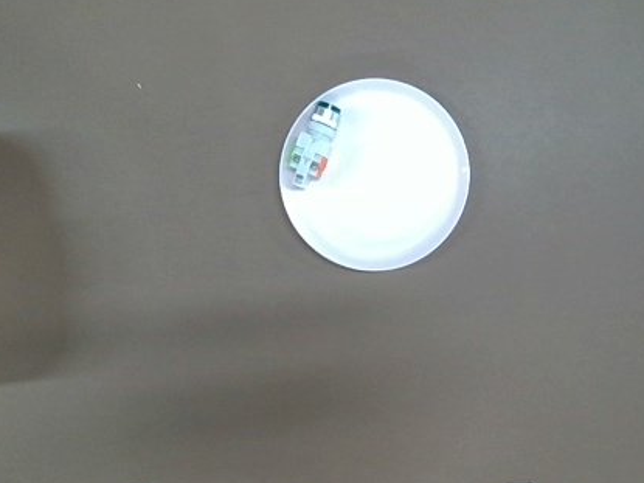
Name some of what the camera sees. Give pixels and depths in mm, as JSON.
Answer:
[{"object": "pink plate", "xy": [396, 207], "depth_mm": 598}]

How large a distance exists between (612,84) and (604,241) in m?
0.15

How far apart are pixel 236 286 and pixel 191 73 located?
215 mm

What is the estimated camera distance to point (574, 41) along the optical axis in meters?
0.57

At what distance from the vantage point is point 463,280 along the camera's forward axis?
0.60 meters

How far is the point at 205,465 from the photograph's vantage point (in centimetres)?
63.6

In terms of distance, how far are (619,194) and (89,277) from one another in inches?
21.41

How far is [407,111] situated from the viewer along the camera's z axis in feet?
1.93

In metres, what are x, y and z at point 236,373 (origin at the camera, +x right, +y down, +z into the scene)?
(-0.088, 0.138, 0.627)

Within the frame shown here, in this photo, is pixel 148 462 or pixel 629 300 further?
pixel 148 462

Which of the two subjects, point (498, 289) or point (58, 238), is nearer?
point (498, 289)

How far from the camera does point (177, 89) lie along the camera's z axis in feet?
2.02

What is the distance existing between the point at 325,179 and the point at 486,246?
0.17 m

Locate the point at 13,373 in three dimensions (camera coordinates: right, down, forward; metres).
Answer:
(-0.326, 0.141, 0.652)

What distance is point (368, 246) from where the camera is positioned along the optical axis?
0.60m

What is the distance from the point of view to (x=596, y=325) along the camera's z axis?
584mm

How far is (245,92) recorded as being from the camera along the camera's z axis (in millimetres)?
609
